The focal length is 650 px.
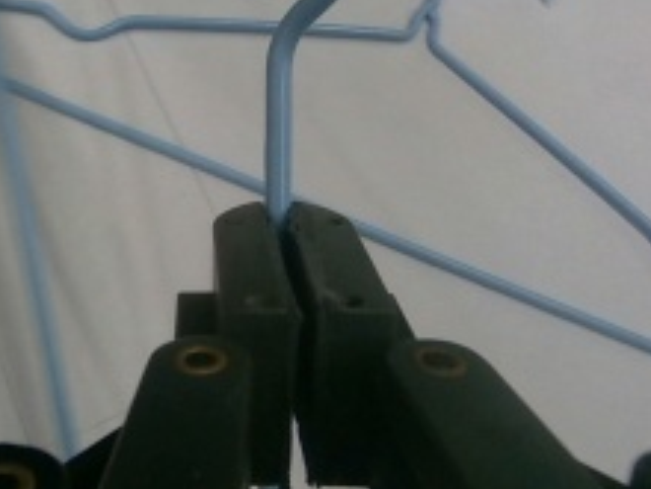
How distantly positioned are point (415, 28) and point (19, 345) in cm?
21.7

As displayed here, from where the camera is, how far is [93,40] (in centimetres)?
25.6

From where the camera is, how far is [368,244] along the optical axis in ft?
0.854

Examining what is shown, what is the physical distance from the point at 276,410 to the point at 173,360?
1.5cm

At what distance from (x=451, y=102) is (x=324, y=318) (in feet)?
0.775

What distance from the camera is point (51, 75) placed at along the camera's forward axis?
0.808 ft

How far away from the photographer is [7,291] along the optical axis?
8.42 inches

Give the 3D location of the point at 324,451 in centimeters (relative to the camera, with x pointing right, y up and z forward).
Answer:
(0.0, -2.5, 7.9)

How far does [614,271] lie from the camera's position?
0.288m

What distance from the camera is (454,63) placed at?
301 millimetres

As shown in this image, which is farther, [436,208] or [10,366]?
[436,208]

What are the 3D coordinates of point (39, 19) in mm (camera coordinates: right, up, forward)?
(-120, 95, 253)

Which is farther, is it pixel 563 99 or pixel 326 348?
pixel 563 99

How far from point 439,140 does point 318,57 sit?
0.209 feet

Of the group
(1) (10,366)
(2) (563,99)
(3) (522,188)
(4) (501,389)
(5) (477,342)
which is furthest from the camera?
(2) (563,99)

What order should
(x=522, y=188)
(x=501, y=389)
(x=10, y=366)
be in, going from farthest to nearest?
(x=522, y=188), (x=10, y=366), (x=501, y=389)

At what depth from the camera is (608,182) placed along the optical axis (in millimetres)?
302

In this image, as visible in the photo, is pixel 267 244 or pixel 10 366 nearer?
pixel 267 244

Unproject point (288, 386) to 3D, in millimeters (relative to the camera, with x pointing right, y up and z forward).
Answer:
(-5, -17, 78)

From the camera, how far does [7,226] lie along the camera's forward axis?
0.726 feet

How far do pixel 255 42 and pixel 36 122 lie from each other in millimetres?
100

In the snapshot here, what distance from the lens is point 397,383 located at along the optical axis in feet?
0.232

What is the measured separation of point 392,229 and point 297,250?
17.5 centimetres
